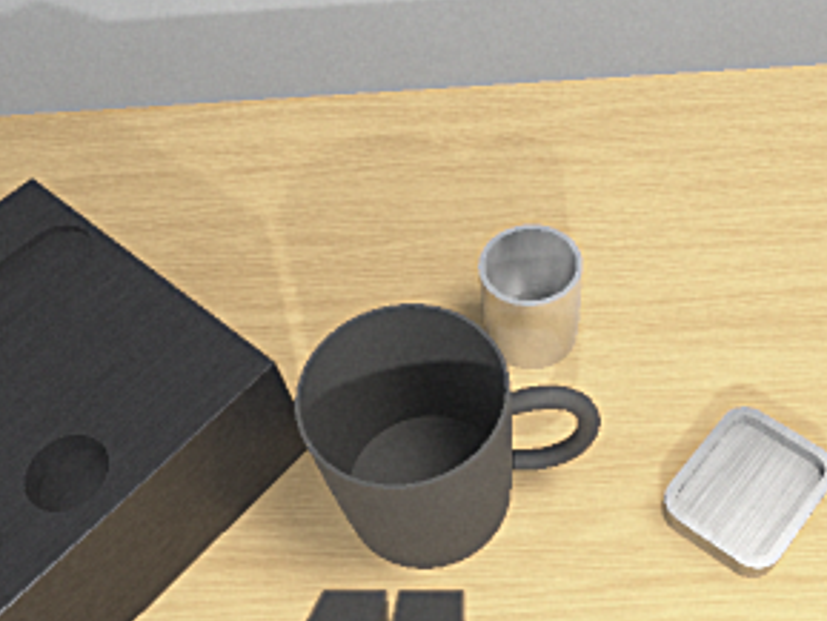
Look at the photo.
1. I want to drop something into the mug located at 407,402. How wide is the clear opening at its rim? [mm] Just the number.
81
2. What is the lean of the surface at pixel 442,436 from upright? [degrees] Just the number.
90
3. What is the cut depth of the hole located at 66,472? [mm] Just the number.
13
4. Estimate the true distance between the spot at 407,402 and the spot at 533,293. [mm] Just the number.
96
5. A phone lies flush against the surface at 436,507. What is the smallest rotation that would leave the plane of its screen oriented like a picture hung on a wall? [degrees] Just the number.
1
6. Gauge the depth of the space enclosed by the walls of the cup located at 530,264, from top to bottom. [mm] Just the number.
49
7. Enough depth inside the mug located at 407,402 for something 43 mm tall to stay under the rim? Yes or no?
yes
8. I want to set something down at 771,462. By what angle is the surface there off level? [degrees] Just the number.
1
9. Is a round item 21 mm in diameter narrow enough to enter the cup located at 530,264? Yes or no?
yes
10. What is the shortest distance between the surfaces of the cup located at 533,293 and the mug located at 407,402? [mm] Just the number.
36
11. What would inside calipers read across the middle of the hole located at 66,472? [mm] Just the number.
34
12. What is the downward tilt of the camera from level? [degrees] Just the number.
53
